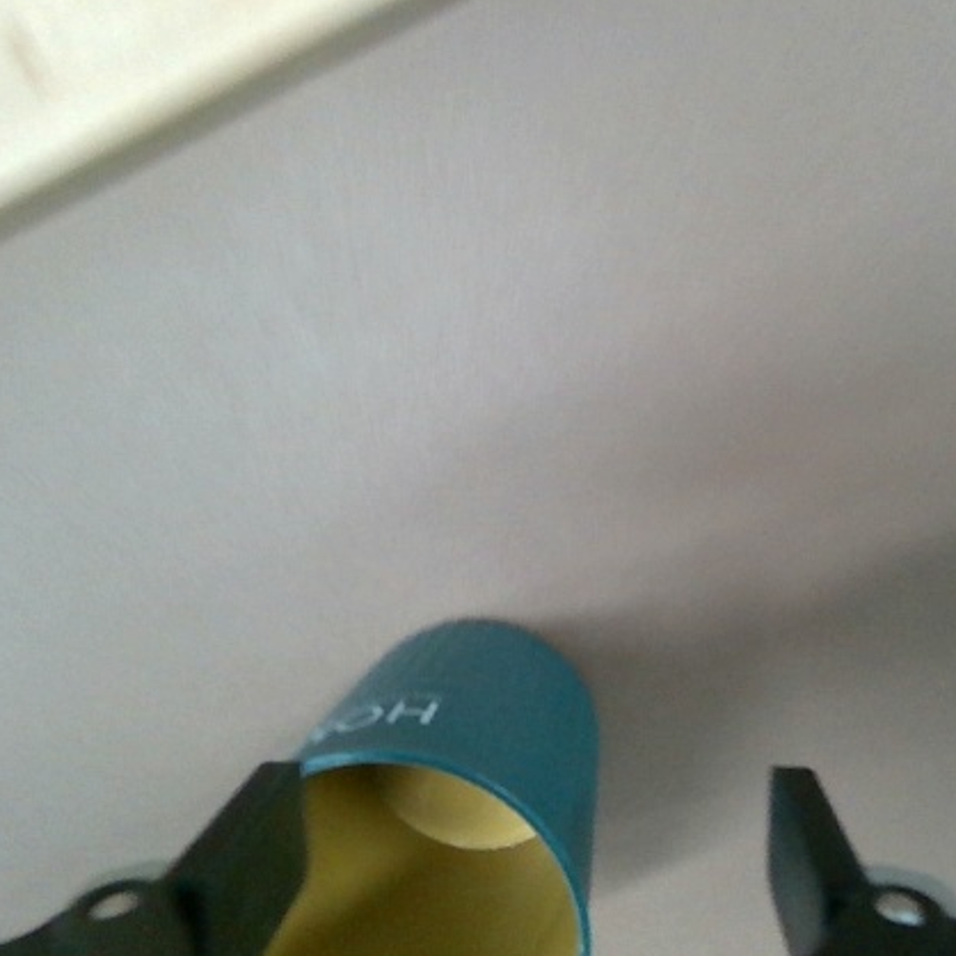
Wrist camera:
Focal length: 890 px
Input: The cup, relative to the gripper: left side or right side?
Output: left
